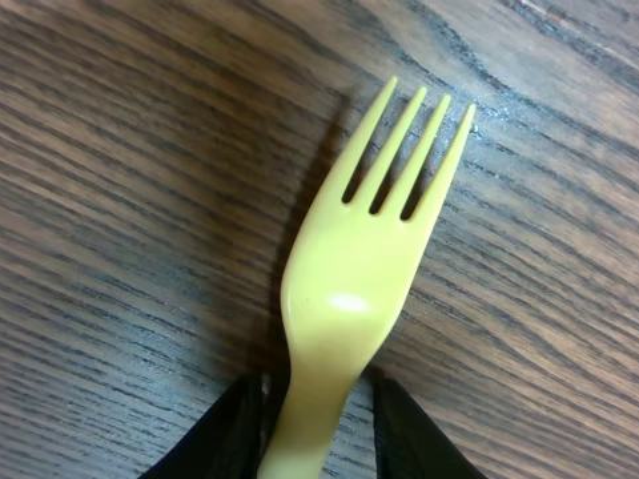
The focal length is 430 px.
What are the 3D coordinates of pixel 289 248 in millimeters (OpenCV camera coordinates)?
(-6, 2, 88)

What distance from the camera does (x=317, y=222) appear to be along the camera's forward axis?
8.2 cm

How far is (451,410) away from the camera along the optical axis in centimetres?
9.8

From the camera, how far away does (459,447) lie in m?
0.101

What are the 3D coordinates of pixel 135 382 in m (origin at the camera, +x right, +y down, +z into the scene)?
(-0.040, 0.031, 0.094)

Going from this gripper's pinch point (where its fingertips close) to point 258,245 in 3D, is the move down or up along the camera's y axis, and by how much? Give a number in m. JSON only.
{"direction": "up", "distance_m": 0.033}

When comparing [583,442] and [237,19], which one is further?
[583,442]

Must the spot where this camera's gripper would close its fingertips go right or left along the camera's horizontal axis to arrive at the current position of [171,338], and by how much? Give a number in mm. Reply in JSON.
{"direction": "left", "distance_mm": 31}

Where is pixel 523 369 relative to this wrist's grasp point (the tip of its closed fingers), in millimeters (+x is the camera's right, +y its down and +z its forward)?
(47, -5, 1)

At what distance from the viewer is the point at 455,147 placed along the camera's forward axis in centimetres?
8.3

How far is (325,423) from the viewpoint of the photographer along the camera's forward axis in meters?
0.089

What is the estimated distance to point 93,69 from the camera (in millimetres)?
79

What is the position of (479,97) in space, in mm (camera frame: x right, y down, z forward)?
(31, -27, 82)

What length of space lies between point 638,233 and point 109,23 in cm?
11.2

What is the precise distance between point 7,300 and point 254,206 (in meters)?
0.055

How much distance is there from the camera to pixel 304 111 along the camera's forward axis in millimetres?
82

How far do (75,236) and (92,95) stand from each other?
0.091 ft

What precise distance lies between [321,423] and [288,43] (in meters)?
0.075

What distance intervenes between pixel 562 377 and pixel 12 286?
12.0cm

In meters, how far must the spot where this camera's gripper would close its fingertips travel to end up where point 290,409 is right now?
0.009

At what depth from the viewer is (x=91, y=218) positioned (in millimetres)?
85

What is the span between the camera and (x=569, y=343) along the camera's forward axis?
95mm

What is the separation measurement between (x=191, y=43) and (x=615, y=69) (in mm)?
80
